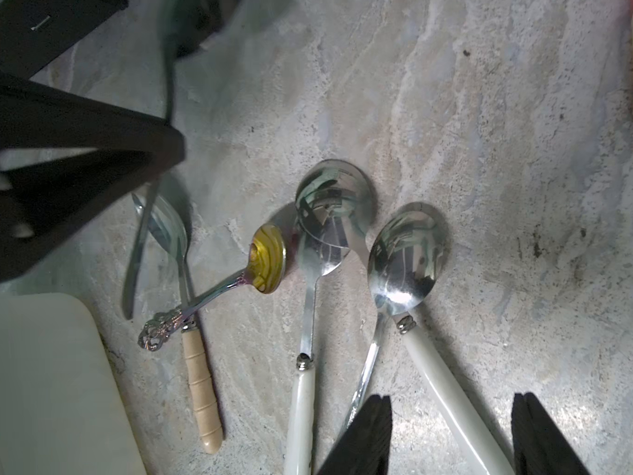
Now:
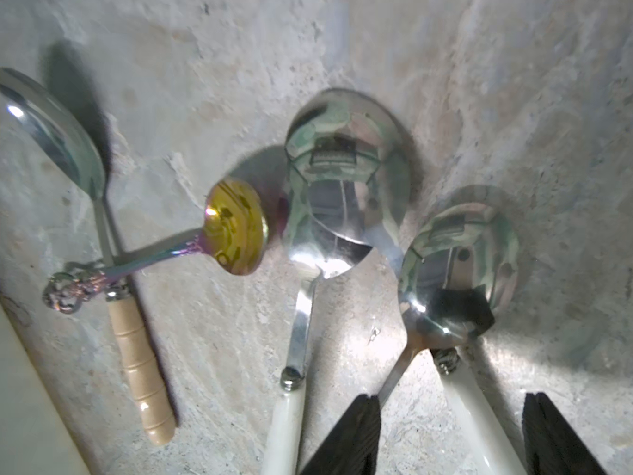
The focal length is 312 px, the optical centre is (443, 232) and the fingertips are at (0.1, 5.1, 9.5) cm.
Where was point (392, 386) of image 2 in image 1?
[377, 364]
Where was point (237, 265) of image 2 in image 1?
[268, 284]
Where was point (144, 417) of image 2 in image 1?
[200, 427]
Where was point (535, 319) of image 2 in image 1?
[465, 288]
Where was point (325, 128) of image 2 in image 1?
[318, 182]
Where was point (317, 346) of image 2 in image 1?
[323, 342]
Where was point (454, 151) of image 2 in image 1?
[398, 184]
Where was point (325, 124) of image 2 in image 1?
[318, 179]
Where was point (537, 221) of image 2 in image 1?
[454, 217]
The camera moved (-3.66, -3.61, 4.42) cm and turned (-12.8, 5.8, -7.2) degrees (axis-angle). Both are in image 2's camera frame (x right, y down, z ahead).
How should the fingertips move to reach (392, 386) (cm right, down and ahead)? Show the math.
Same point in image 1: (377, 364)
Lens distortion: small
Without the rotation = (377, 364) rotated by (12.8, -5.8, 7.2) degrees = (337, 280)
Shift in y = 280 - 386 = -106 px
Pixels from centre = 280 - 232 = 48 px
Depth = (focal length * move down - pixels from centre * move ahead) / shift = (312 * (-3.61) - 48 * 4.42) / (-106) = (-1126.32 - 212.16) / (-106) = -1338.48 / (-106) = 12.6 cm
Right of the camera: about -2.1 cm
Down from the camera: about 5.8 cm
Offset = (right, down, depth) - fingertips = (-2.1, 5.8, 12.6) - (0.1, 5.1, 9.5) = (-2.2, 0.7, 3.1) cm
Between the fingers? no
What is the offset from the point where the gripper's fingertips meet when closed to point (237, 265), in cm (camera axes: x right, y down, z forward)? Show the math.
Same point in image 1: (268, 284)
Lens distortion: small
Without the rotation = (268, 284) rotated by (12.8, -5.8, 7.2) degrees = (224, 189)
Shift in y = 189 - 265 = -76 px
Pixels from centre = 189 - 232 = -43 px
Depth = (focal length * move down - pixels from centre * move ahead) / shift = (312 * (-3.61) - (-43) * 4.42) / (-76) = (-1126.32 - (-190.06)) / (-76) = -936.26 / (-76) = 12.3 cm
Right of the camera = (x - centre x) * depth / focal length = (237 - 443) * 12.3 / 312 = -8.1 cm
Down from the camera = (y - centre y) * depth / focal length = (265 - 232) * 12.3 / 312 = 1.3 cm
Offset = (right, down, depth) - fingertips = (-8.1, 1.3, 12.3) - (0.1, 5.1, 9.5) = (-8.2, -3.8, 2.8) cm
Between the fingers? no
